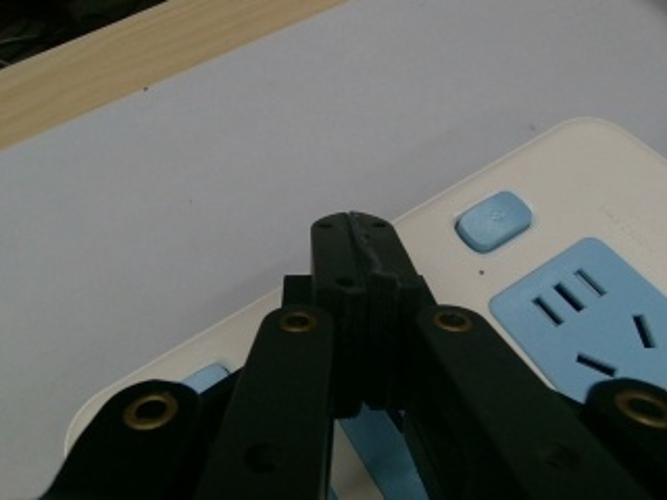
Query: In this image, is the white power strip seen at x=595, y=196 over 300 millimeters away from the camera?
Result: no
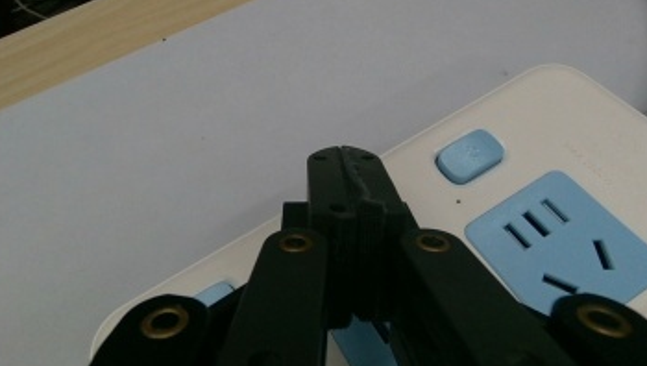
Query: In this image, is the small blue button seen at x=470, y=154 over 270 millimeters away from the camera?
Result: no
